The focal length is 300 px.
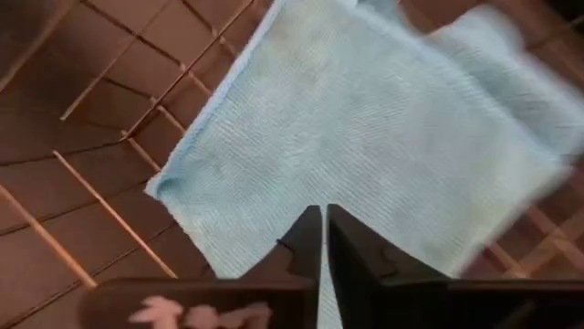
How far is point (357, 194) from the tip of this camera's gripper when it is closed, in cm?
5.9

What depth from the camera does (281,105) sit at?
16.2 centimetres

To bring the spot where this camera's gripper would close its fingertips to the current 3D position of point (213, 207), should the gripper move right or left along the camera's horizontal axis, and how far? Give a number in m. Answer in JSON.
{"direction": "left", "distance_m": 0.055}

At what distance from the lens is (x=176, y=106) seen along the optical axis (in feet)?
0.533

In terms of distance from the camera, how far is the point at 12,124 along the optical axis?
160 millimetres

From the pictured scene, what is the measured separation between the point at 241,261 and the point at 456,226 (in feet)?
0.393

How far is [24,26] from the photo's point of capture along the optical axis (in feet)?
0.521

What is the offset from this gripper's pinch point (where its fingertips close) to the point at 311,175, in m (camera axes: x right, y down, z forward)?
(-0.001, -0.014, 0.054)

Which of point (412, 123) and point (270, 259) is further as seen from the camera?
point (412, 123)

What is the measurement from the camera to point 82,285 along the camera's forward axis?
0.159 meters

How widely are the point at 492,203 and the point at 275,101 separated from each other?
131 mm

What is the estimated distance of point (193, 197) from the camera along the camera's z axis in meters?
0.164

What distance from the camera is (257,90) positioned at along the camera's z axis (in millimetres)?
162

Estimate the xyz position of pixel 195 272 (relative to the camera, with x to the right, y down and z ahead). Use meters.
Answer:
(-0.054, 0.059, 0.163)

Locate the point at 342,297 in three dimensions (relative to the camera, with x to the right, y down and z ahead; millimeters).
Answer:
(13, 36, 81)

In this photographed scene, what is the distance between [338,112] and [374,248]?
10.4 centimetres

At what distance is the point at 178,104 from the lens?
0.162 metres

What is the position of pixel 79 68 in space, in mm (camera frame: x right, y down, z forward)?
(-118, -54, 161)

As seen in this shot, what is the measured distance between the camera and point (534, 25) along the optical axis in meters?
0.164

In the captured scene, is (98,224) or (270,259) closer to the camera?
(270,259)

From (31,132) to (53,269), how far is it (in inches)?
2.98

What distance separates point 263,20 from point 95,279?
0.169 meters

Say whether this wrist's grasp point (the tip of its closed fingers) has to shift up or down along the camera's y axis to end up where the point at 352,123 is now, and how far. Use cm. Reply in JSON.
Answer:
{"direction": "up", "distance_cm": 4.2}
